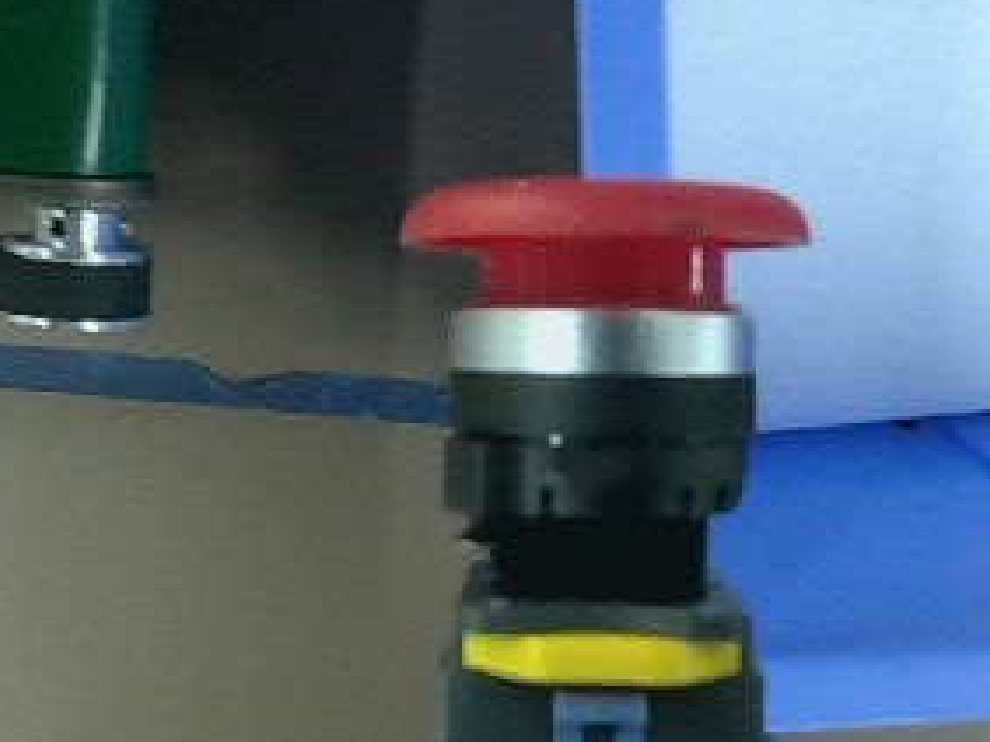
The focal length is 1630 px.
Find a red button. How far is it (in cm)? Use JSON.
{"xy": [557, 239], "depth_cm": 14.5}
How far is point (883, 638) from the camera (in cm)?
24.3
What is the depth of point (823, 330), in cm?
33.2
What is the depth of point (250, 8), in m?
0.35
